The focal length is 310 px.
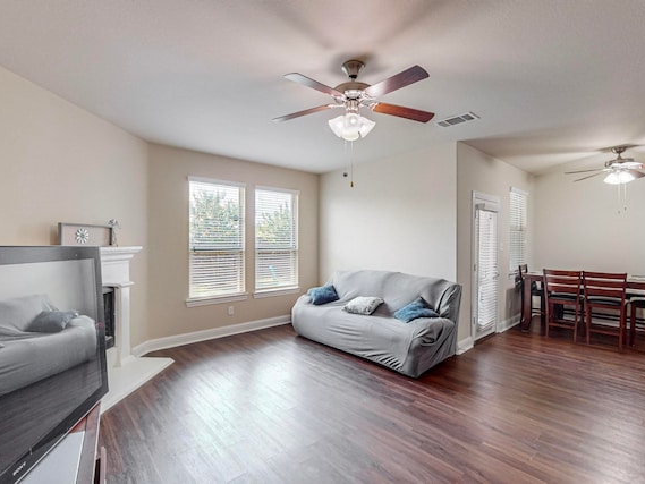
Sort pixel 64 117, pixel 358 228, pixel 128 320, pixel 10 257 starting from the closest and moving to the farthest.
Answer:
pixel 10 257, pixel 64 117, pixel 128 320, pixel 358 228

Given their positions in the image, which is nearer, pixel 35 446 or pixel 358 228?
pixel 35 446

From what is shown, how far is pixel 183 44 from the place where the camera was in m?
1.97

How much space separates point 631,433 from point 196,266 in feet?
15.4

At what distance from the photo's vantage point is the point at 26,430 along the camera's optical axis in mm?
1078

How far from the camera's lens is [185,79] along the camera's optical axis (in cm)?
240

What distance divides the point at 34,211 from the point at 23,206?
10 centimetres

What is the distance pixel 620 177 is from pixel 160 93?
576cm

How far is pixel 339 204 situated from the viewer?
544cm

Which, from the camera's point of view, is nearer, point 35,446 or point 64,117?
point 35,446

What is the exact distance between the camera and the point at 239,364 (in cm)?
357

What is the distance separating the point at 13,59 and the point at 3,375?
7.51ft

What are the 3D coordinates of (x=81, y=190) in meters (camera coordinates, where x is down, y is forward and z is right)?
(-0.48, 2.94, -2.29)

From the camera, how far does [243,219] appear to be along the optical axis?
188 inches

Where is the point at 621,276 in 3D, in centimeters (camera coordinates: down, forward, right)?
(45, 415, 399)

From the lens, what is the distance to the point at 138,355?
3.74 m

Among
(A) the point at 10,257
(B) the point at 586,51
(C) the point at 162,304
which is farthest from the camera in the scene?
(C) the point at 162,304

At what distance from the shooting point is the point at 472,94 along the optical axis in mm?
2663

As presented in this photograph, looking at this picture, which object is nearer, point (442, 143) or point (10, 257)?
point (10, 257)

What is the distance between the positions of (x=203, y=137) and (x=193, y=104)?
0.92m

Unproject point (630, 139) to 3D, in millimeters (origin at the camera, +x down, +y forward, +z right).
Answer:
(-1273, 3891, 3848)

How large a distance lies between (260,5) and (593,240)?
6.43 meters

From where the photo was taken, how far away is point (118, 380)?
9.99 ft
